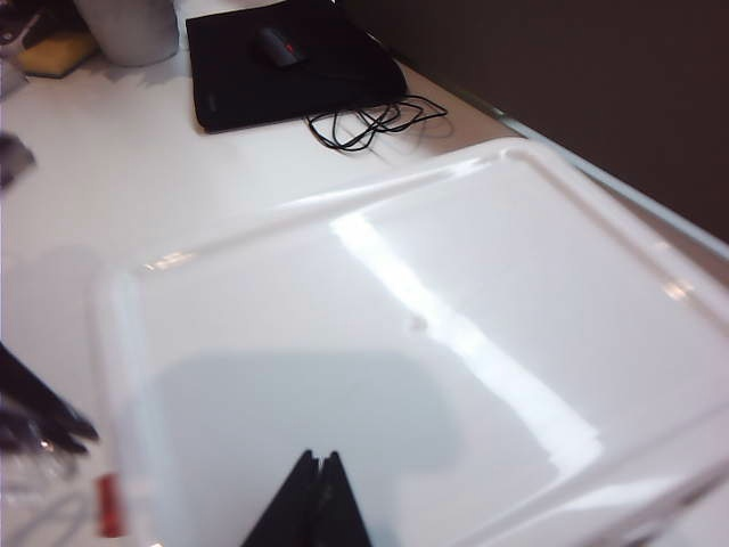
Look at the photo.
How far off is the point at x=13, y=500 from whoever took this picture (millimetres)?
It's about 366 millimetres away.
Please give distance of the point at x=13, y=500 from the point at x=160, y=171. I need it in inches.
Roughly 15.7 inches in a straight line.
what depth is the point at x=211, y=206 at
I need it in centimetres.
Roughly 59.1 centimetres from the viewpoint.
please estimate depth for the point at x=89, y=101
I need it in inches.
About 30.6 inches from the camera.
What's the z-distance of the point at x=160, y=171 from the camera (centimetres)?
Depth: 64.2 centimetres.
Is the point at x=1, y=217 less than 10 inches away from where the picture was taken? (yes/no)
no
